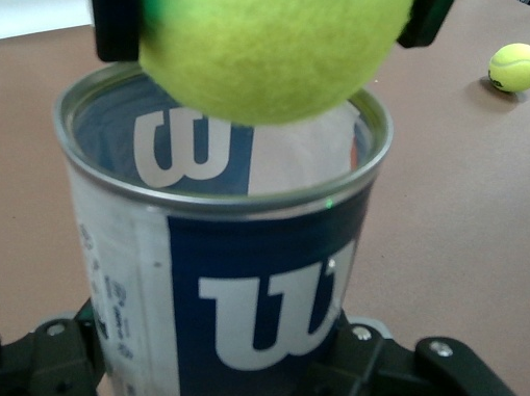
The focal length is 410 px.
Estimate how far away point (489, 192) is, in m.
0.408
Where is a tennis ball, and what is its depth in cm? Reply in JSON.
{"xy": [278, 0], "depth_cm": 6.6}
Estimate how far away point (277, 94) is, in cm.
7.7
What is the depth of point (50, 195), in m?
0.318
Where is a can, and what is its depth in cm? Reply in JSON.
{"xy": [221, 227], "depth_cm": 7.4}
